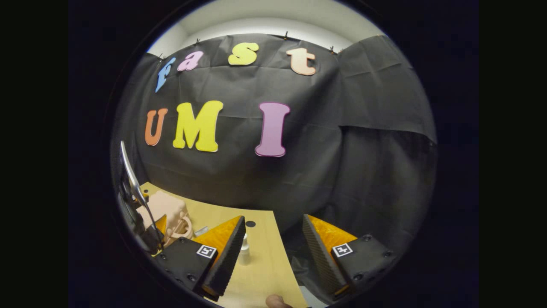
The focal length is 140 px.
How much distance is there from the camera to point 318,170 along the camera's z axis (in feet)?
2.775

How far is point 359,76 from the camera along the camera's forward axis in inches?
22.17

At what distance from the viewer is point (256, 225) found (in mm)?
687

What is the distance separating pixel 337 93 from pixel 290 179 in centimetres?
73.4

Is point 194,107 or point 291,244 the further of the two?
point 291,244

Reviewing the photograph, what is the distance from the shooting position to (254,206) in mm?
854

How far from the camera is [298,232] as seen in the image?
952mm

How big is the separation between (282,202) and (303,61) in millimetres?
1082

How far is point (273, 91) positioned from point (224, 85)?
0.298m

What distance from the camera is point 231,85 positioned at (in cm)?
67.3

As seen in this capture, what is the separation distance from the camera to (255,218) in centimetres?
75.2

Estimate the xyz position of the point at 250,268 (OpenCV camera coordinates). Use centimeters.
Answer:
(-7.4, 42.0, 38.1)

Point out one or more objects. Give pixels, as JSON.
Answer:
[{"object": "suitcase", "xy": [164, 211]}, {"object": "pump bottle", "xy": [244, 250]}]

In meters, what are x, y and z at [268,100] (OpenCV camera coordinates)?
(-0.015, -0.430, 0.718)

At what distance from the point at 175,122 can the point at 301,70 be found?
0.881 meters

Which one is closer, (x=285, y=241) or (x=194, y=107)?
(x=194, y=107)

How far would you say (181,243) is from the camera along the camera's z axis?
70mm
